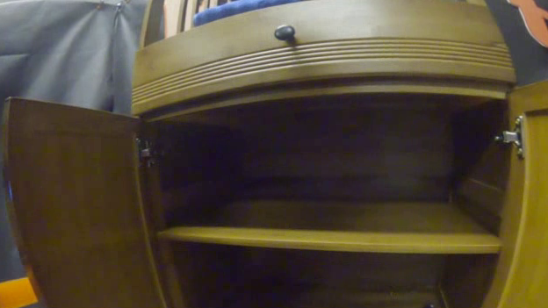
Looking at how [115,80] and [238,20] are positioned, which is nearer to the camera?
[238,20]

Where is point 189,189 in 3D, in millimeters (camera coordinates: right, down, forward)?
(-163, 73, 519)

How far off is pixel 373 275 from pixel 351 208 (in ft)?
0.93

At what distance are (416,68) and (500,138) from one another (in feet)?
0.48

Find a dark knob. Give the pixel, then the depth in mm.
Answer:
(284,32), 327 mm

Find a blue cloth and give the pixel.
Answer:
(247, 5)

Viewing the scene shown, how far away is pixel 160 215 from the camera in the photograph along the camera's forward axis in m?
0.44

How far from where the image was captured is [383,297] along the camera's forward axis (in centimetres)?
56.9

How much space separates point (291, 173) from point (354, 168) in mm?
145

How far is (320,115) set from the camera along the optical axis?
2.034 feet

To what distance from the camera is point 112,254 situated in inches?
12.53

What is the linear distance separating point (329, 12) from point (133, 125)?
33.1 centimetres

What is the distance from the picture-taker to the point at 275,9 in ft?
1.17

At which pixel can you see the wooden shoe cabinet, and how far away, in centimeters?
(331, 49), 32.2 centimeters

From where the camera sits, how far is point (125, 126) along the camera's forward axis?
1.252 ft

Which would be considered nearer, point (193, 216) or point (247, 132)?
point (193, 216)

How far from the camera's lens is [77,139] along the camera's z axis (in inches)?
11.51

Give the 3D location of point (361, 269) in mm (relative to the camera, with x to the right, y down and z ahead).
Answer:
(227, 329, 637)

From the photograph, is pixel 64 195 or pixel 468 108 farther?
pixel 468 108

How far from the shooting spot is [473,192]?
1.291 feet
